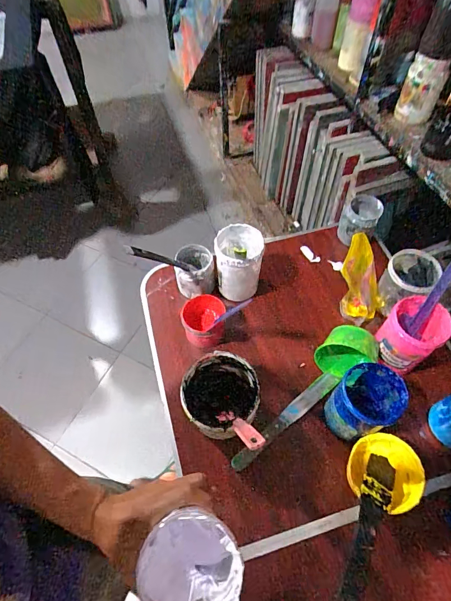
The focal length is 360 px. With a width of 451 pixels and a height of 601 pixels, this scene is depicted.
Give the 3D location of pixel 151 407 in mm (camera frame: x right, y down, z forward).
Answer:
(-304, 439, 1475)

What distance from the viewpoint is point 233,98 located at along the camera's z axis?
83.19 inches

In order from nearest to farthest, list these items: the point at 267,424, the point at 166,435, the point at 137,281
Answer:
the point at 267,424 < the point at 166,435 < the point at 137,281

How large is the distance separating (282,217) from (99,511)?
1599 mm

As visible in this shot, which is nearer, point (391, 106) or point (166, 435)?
point (391, 106)

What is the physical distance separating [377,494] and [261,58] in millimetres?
1850

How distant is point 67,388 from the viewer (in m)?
1.56

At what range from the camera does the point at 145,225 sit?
6.830ft

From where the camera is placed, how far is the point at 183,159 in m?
2.01

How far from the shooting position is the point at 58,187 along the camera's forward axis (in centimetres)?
158.7

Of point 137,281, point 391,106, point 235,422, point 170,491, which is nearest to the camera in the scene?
point 170,491

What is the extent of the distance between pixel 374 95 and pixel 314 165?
0.31m

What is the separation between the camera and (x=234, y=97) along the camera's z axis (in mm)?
2108

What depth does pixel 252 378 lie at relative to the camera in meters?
0.61

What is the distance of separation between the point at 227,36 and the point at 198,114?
63.1 cm

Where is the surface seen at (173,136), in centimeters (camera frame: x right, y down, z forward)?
(-28.7, -90.7, 199.5)

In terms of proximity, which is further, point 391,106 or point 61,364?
point 61,364

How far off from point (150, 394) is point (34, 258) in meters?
0.89

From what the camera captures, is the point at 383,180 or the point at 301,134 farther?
the point at 301,134

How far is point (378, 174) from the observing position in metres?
1.15

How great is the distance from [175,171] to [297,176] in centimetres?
72.4

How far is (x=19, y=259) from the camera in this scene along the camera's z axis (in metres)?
1.71

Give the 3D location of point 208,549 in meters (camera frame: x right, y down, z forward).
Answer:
(-0.019, 0.290, 0.421)
